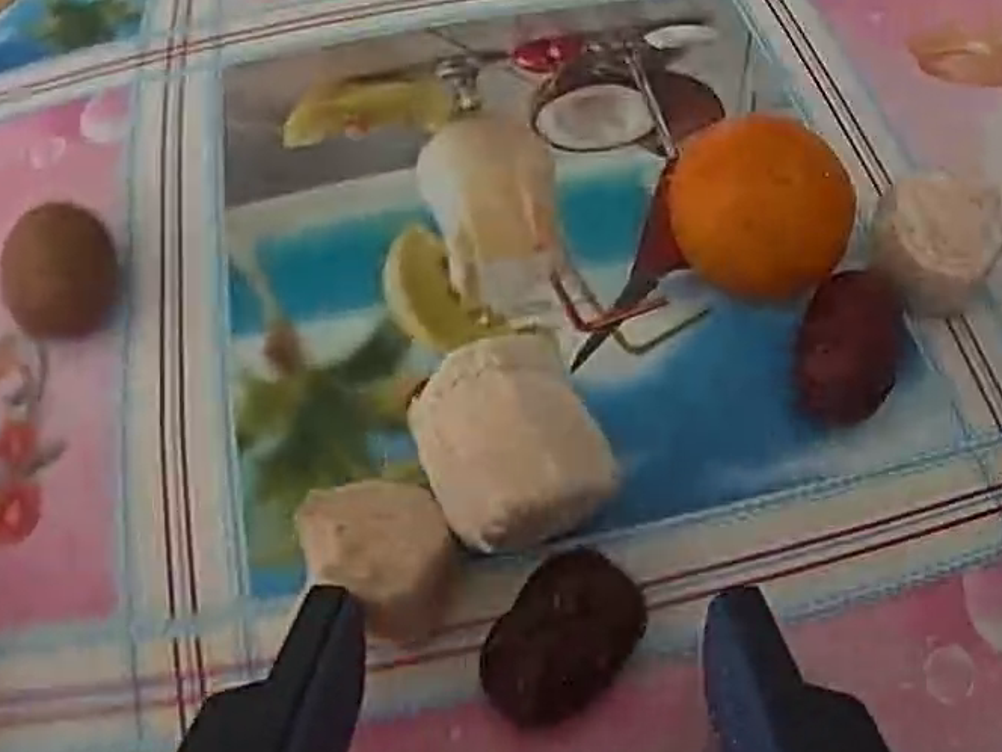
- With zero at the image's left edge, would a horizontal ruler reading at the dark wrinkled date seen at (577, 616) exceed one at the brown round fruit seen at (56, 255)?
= yes
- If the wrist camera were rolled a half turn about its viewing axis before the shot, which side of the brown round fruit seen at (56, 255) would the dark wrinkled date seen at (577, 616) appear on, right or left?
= left
